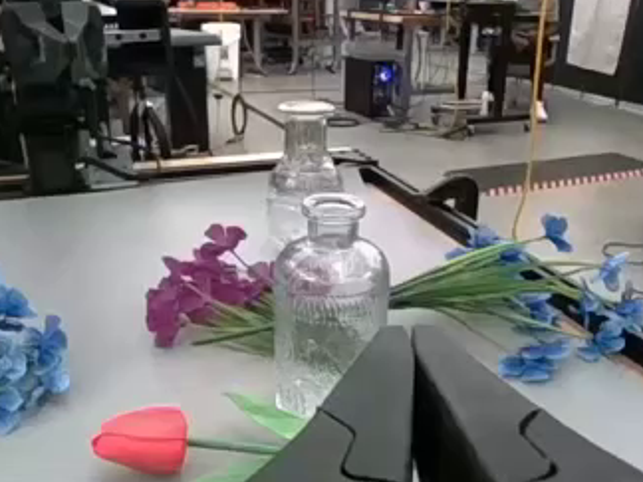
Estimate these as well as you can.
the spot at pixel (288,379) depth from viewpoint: 0.350 meters
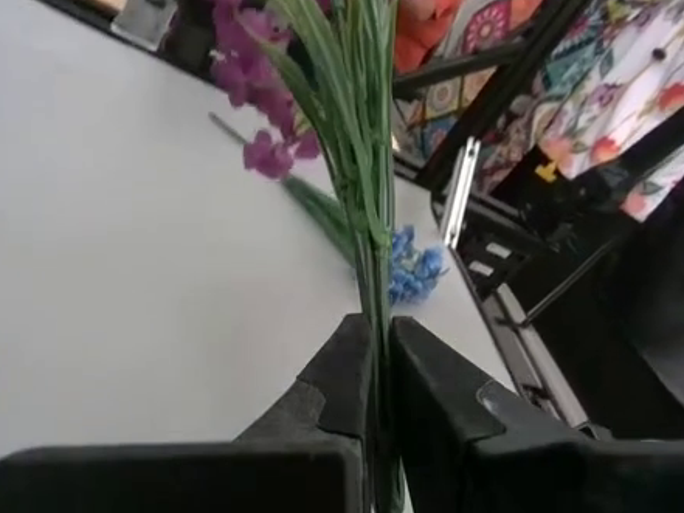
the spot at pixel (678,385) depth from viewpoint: 1.989 meters
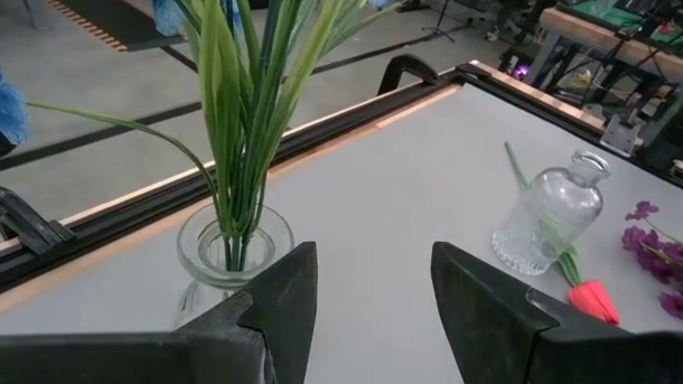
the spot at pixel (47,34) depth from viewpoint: 2.340 meters
